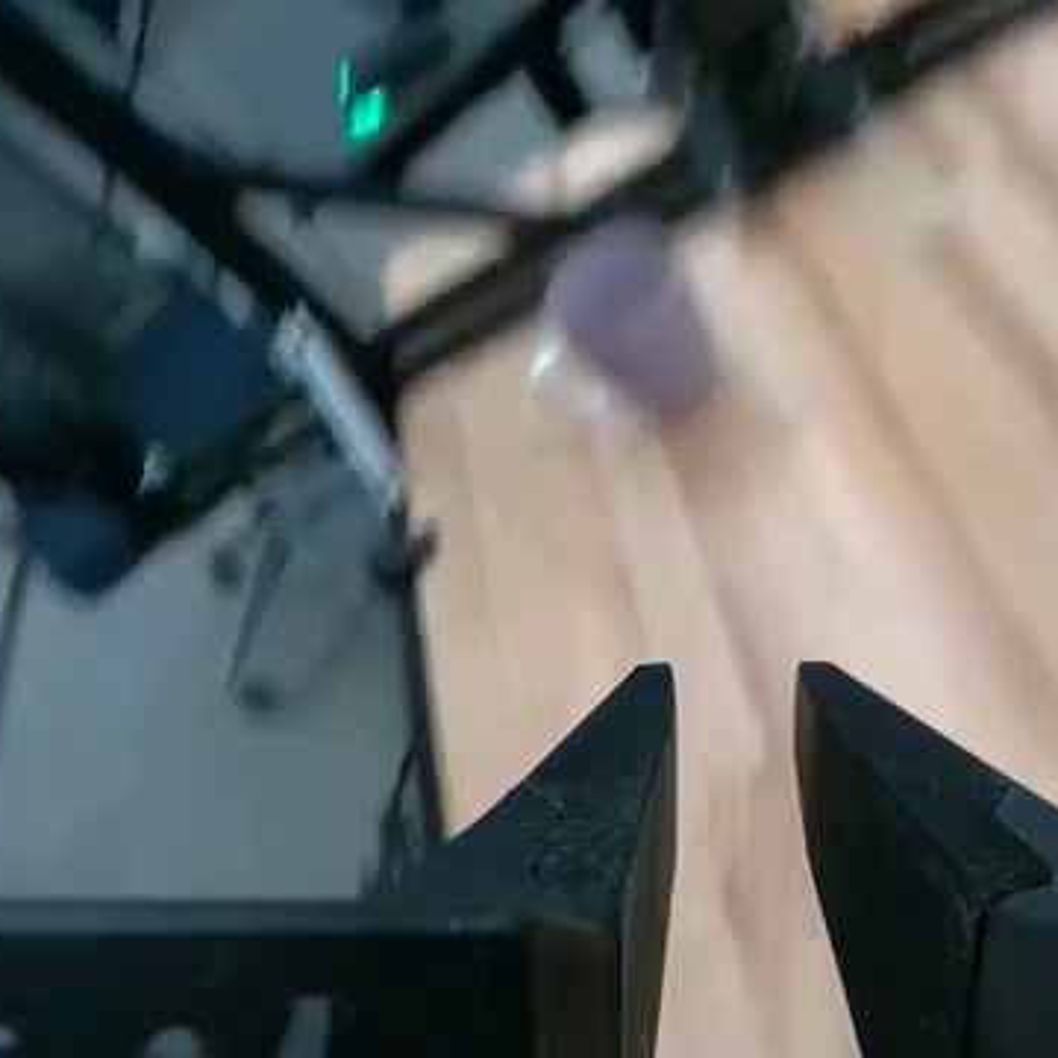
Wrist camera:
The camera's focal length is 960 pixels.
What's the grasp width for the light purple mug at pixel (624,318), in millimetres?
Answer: Close to 98 millimetres.
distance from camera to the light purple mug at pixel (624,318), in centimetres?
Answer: Roughly 54.5 centimetres.
